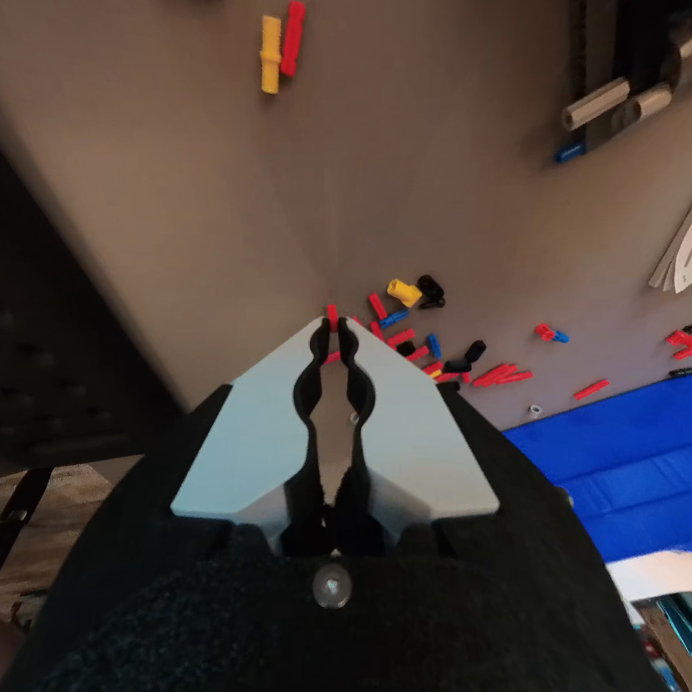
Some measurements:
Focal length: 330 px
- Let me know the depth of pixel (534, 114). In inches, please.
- Roughly 4.8 in.
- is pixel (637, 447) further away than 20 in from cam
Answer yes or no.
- No
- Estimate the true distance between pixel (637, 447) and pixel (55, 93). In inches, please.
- Around 13.7 in, point to point.
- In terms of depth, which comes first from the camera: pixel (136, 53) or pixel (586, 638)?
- It looks like pixel (586, 638) is nearer.
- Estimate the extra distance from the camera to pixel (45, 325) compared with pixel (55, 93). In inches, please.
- The gap is 1.2 in.
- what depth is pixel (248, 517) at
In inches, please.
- It's about 2.4 in away.
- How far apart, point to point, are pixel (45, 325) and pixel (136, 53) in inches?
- About 3.9 in apart.
